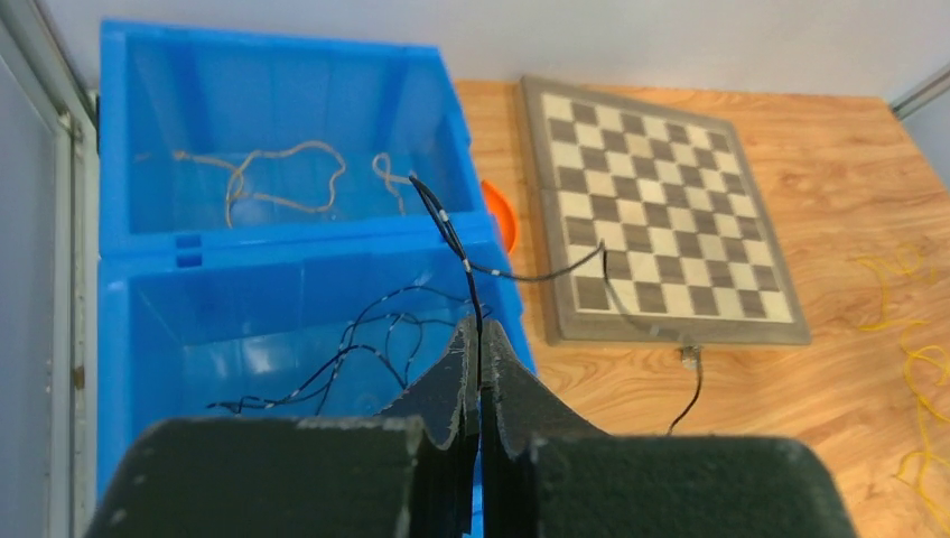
Which vertical rule-of-thirds line is the blue bin @ (215, 95) nearer to: left or right? Answer in JSON.
=> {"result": "left"}
Which side edge, left or right, would the checkerboard @ (648, 189) leave the frame through if it took the longest horizontal path out? Answer in JSON.
=> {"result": "left"}
If this photo were mirrored left to right, would the part of the blue bin @ (215, 95) end up on the left half? Answer in JSON.
=> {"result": "no"}
Would it be wrong to say the checkerboard @ (648, 189) is in the left half of the picture? Answer in JSON.
=> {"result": "yes"}
